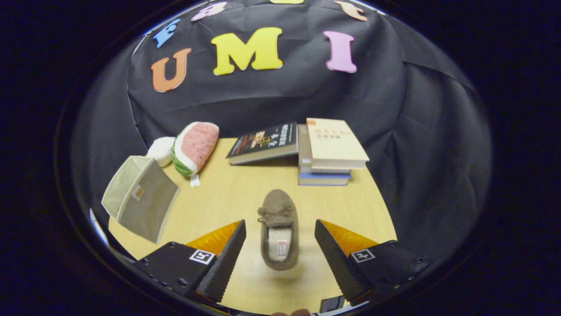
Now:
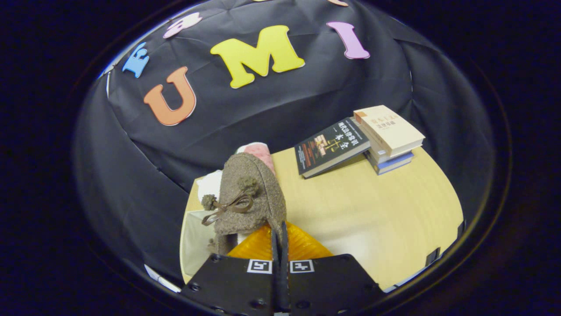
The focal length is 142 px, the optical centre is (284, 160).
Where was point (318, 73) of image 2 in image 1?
[292, 77]
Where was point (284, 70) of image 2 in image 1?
[261, 68]
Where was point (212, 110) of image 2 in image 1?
[193, 89]
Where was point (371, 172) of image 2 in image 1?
[294, 180]
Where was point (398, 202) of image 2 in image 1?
[304, 219]
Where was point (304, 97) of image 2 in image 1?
[270, 96]
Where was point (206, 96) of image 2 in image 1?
[193, 76]
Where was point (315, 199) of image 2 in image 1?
[225, 185]
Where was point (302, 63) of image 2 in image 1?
[279, 65]
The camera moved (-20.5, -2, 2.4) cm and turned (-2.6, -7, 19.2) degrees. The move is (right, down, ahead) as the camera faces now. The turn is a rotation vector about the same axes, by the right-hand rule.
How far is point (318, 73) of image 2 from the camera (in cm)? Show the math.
Same point in image 1: (292, 77)
Lens distortion: too large to triangulate
Estimated depth ≈ 51.0 cm
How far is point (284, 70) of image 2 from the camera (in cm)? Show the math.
Same point in image 1: (261, 68)
Lens distortion: too large to triangulate
Estimated depth ≈ 49.3 cm
